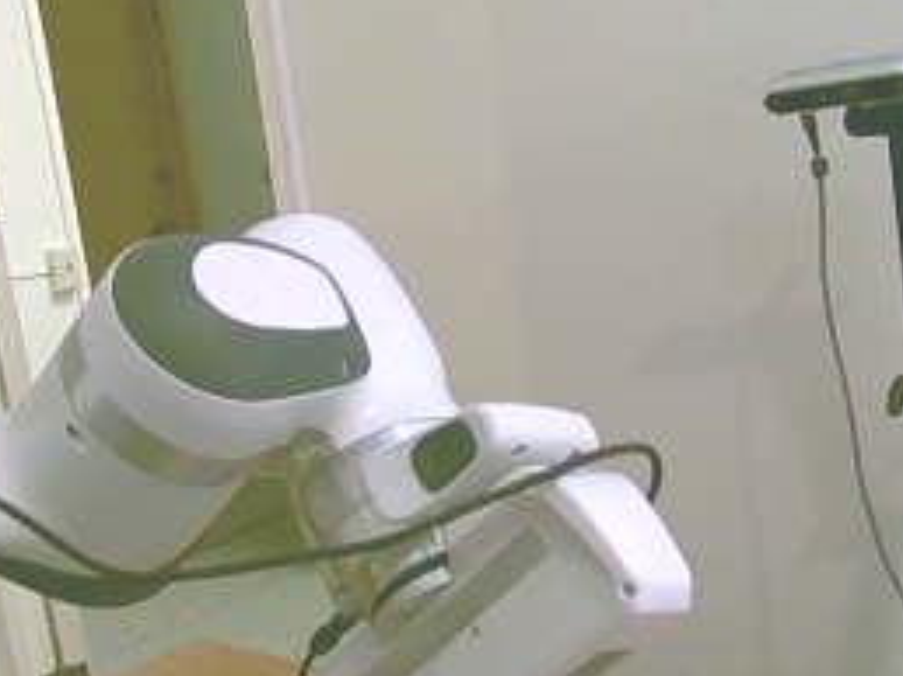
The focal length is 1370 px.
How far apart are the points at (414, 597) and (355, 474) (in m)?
0.055
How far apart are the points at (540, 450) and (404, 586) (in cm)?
7.8
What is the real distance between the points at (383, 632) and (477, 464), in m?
0.095
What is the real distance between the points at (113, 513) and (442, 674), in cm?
14.8
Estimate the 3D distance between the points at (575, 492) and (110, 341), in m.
0.183
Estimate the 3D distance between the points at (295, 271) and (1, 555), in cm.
17.1
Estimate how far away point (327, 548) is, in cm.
56.2
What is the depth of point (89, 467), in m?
0.543
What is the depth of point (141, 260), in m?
0.522
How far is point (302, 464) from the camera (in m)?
0.571
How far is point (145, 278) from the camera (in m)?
0.515
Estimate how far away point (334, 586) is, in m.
0.564
